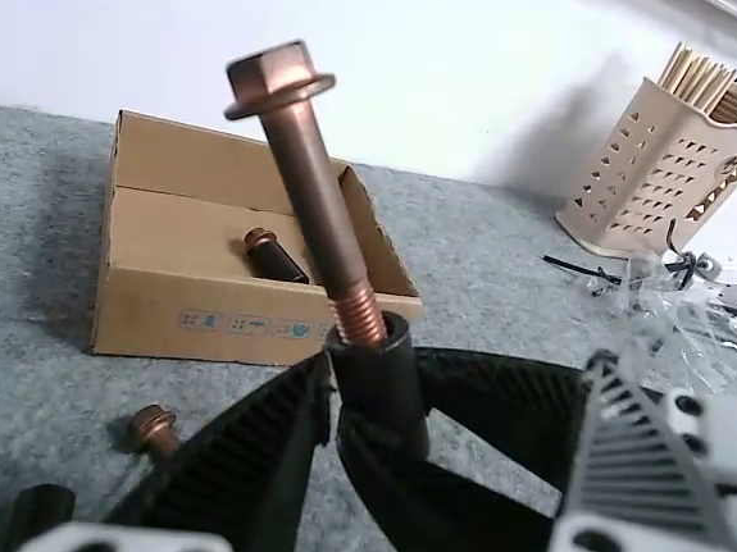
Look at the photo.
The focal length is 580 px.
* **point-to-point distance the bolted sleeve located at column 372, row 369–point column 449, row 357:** 1.5 inches
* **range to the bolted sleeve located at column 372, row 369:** 4.6 inches
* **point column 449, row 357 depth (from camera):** 5.8 inches
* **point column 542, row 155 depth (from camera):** 24.6 inches
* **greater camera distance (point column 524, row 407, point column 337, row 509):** Point column 337, row 509
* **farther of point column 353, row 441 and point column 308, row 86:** Point column 353, row 441
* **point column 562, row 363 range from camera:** 15.6 inches
